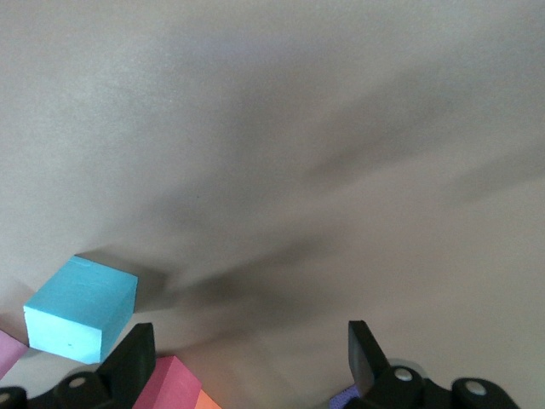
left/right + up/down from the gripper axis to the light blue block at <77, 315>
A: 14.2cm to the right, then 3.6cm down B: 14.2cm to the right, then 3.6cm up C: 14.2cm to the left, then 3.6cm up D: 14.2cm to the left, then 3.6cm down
D
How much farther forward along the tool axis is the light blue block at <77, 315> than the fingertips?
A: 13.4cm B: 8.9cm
B
